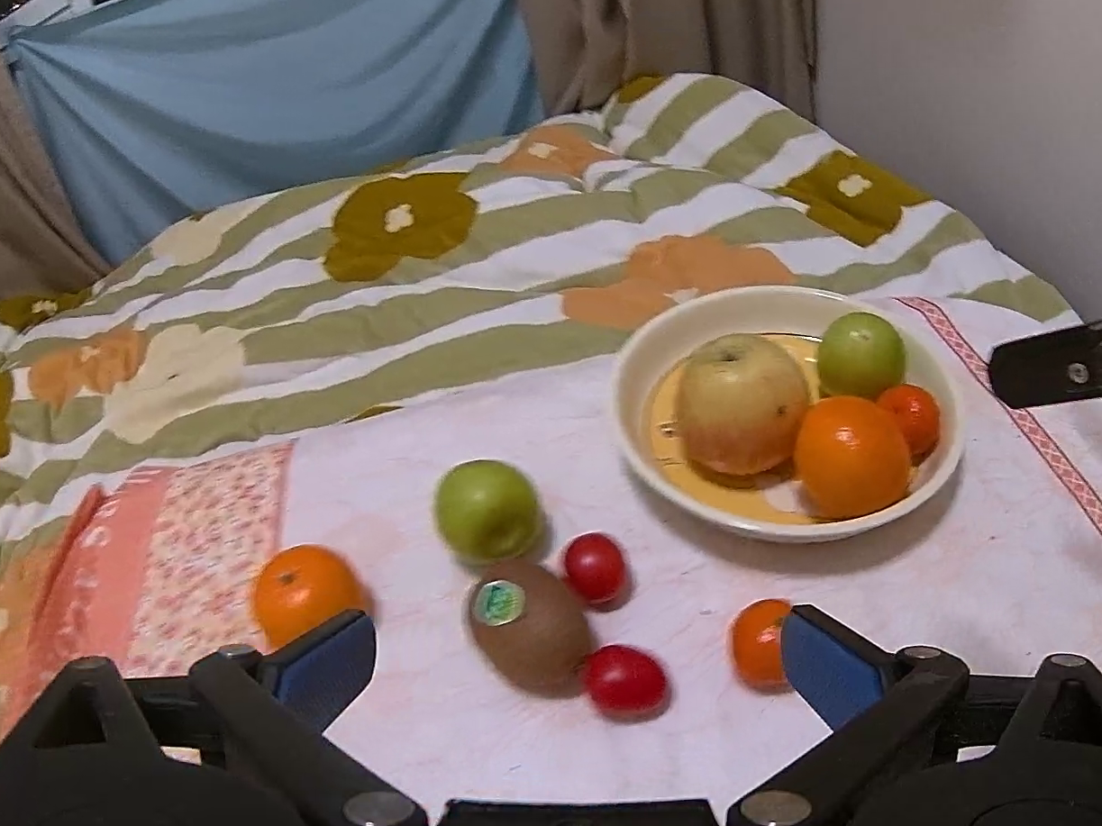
Depth comparison of the kiwi and the green fruit at x=860, y=352: the farther is the green fruit.
The real width of the kiwi is roughly 5.8 cm.
The z-distance from the camera to the white bowl is 40.8 cm.
